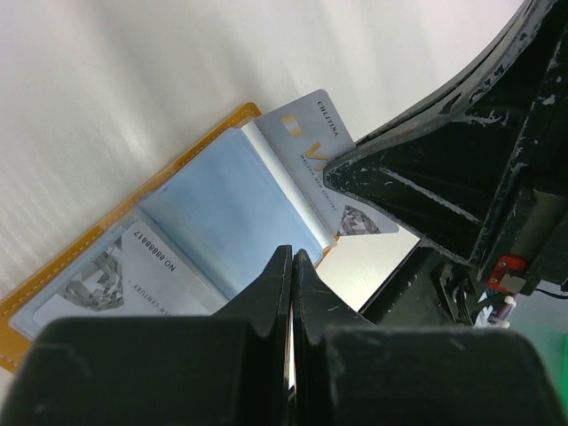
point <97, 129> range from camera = 147 mm
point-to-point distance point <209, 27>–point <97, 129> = 78 mm
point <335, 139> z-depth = 163 mm
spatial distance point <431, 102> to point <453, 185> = 33 mm
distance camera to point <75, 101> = 142 mm
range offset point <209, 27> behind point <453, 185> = 42 mm
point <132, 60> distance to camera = 154 mm
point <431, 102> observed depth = 133 mm
